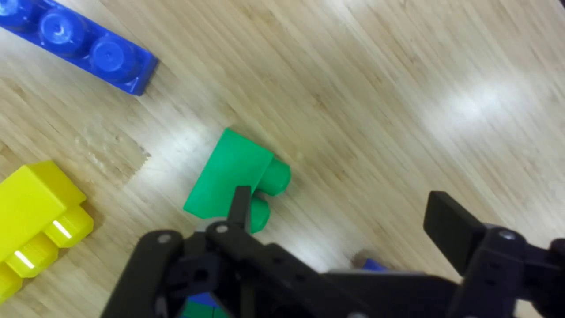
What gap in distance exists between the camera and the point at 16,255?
8.37 inches

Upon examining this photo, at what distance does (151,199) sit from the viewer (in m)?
0.250

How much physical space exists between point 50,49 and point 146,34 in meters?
0.061

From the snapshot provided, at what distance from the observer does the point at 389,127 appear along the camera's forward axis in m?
0.266

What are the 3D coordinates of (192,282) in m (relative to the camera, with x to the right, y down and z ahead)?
(-0.031, 0.042, 0.113)

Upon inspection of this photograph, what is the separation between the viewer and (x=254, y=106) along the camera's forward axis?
0.821ft

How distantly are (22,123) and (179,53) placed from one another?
0.399 feet

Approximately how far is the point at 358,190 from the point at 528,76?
174 mm

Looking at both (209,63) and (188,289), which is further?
(209,63)

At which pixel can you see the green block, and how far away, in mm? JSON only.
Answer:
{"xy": [225, 172], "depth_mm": 218}

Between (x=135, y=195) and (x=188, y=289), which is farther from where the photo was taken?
(x=135, y=195)

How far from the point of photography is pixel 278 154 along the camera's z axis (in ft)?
0.845

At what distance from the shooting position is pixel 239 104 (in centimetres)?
24.9

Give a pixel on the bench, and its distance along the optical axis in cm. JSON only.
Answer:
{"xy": [353, 110], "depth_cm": 26.1}

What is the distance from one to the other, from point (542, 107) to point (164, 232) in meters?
0.323

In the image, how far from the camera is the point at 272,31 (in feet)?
0.804

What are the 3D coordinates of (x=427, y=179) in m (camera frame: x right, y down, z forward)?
(0.124, 0.017, 0.277)

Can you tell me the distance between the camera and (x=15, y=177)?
20.4cm

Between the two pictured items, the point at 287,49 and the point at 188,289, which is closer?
the point at 188,289
